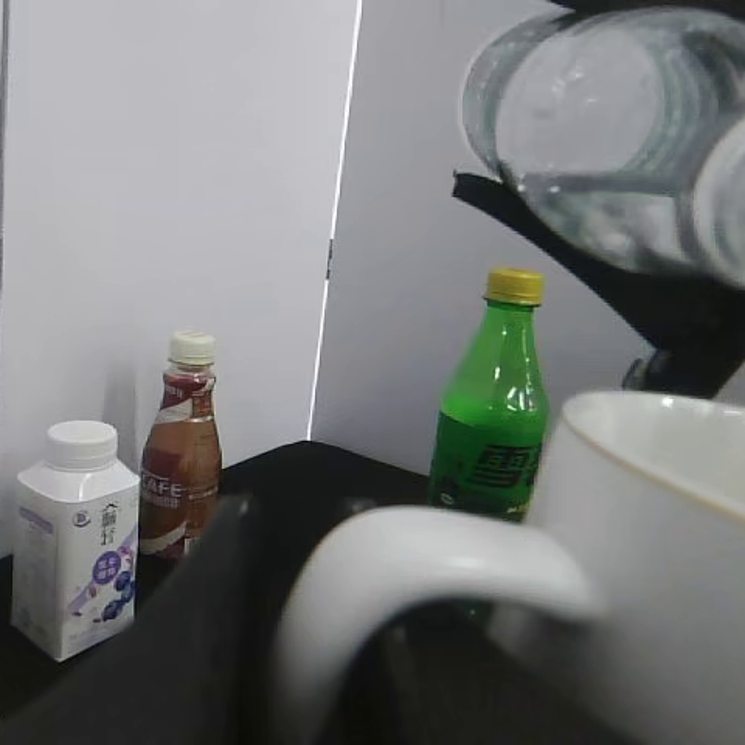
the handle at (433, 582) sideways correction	Right by 14mm
